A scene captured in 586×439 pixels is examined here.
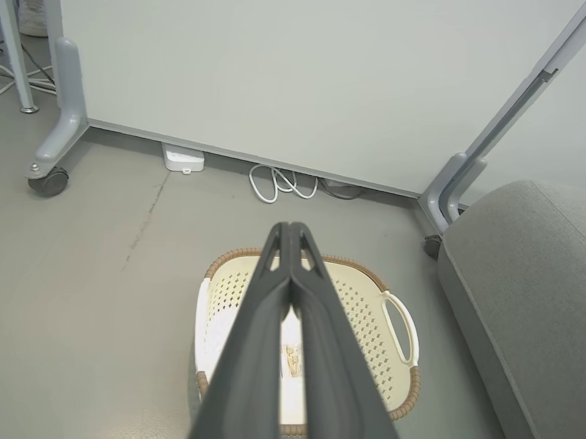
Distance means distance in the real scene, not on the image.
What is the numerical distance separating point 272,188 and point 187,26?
0.417 metres

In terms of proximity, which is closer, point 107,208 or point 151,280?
point 151,280

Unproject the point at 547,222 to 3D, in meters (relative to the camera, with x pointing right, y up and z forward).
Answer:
(0.432, -0.005, 0.490)

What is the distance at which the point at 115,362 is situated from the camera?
0.433 meters

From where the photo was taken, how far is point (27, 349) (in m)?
0.409

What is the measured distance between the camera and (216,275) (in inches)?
16.77

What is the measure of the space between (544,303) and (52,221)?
2.809 feet

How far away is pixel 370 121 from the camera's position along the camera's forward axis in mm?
711

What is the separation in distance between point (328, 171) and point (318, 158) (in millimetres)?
51

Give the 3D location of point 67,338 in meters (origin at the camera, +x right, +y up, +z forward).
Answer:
(-0.331, -0.175, 0.434)

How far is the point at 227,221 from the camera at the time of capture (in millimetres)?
687

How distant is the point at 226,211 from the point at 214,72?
0.304 meters

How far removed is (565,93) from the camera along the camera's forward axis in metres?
0.685

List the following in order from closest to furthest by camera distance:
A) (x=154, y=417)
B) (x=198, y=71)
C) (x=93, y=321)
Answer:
(x=154, y=417) < (x=93, y=321) < (x=198, y=71)

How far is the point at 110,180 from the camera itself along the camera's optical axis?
660mm

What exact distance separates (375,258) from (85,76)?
0.766m

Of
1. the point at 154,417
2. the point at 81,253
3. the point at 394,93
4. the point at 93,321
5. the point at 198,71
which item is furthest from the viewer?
the point at 394,93

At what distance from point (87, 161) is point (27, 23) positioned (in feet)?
2.542

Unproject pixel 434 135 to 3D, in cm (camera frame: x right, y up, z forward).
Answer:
(36.4, 21.6, 75.2)

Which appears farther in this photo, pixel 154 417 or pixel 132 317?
pixel 132 317

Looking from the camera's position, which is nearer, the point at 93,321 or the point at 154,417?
the point at 154,417

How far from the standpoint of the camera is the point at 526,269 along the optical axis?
492 mm

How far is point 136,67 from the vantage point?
591mm
